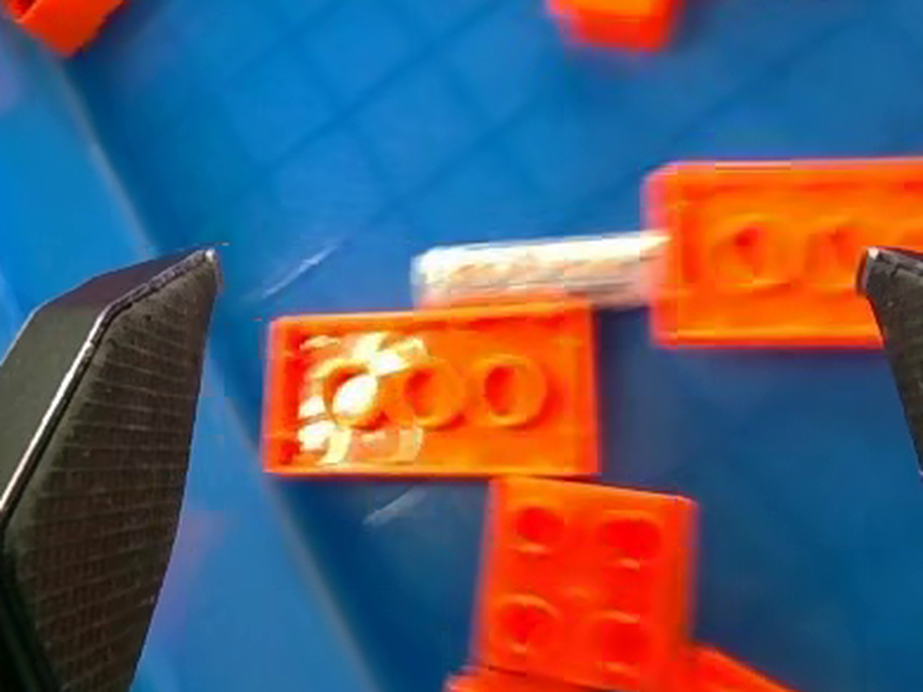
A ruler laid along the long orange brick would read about 6 cm.
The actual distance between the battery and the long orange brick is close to 3 cm.
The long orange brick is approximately 3 cm in width.
